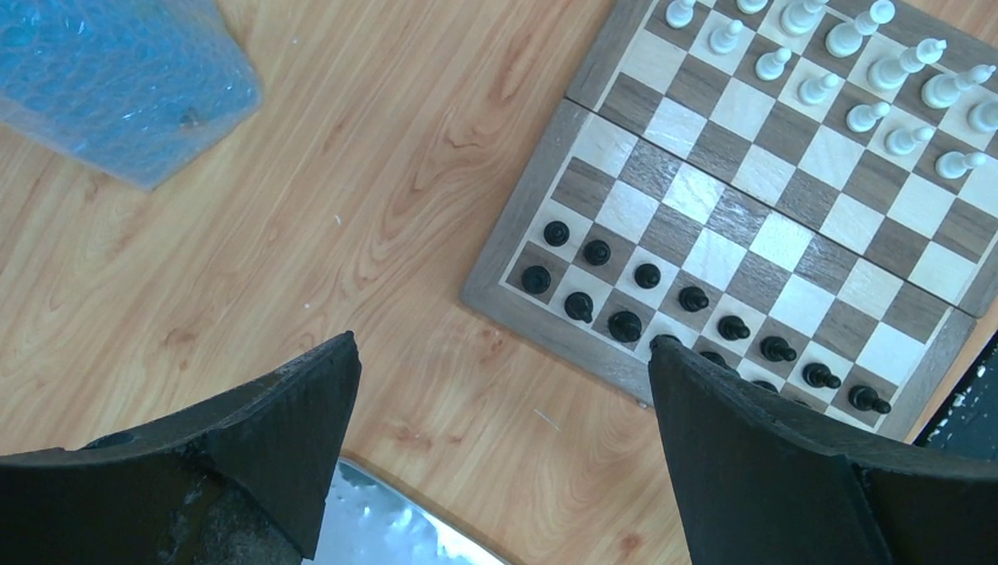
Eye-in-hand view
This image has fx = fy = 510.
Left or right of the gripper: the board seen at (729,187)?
right
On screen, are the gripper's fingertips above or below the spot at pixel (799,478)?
above
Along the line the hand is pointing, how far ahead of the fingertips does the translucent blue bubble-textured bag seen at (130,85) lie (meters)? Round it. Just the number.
0.17
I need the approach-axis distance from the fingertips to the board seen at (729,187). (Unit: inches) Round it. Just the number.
6
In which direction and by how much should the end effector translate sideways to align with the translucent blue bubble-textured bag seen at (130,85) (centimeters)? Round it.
left: 20
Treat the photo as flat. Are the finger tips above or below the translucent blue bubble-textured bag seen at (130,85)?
below
